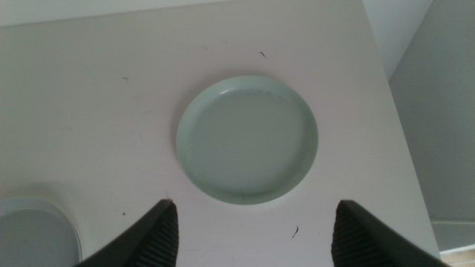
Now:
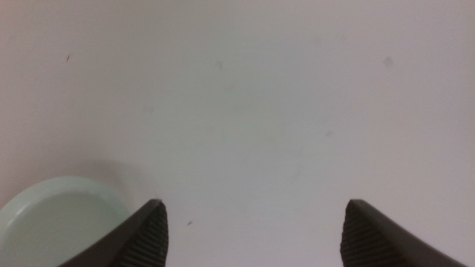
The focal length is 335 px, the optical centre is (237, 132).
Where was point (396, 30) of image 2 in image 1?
[274, 20]
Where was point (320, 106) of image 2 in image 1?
[224, 92]
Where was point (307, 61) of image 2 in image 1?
[208, 57]
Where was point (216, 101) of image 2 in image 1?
[135, 104]
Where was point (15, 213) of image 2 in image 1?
out of view
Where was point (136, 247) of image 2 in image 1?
on the gripper
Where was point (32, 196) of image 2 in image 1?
out of view
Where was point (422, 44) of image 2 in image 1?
[296, 28]
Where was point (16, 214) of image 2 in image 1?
out of view
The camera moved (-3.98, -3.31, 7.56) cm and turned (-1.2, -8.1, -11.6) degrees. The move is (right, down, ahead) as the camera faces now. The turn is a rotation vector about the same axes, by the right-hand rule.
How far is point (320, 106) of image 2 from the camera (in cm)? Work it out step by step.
Same point in image 1: (224, 92)
Lens distortion: small
With the camera's turn undone = (224, 92) rotated by (1.2, 8.1, 11.6) degrees = (280, 88)
Disparity in x = 280 - 320 = -40 px
Pixels from centre = 280 - 237 = 43 px
Depth = (focal length * move right - pixels from centre * move ahead) / disparity = (335 * (-3.98) - 43 * 7.56) / (-40) = (-1333.3 - 325.08) / (-40) = -1658.38 / (-40) = 41.5 cm
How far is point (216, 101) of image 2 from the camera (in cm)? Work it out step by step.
Same point in image 1: (135, 104)
Lens distortion: small
With the camera's turn undone = (135, 104) rotated by (1.2, 8.1, 11.6) degrees = (193, 83)
Disparity in x = 193 - 216 = -23 px
Pixels from centre = 193 - 237 = -44 px
Depth = (focal length * move right - pixels from centre * move ahead) / disparity = (335 * (-3.98) - (-44) * 7.56) / (-23) = (-1333.3 - (-332.64)) / (-23) = -1000.66 / (-23) = 43.5 cm
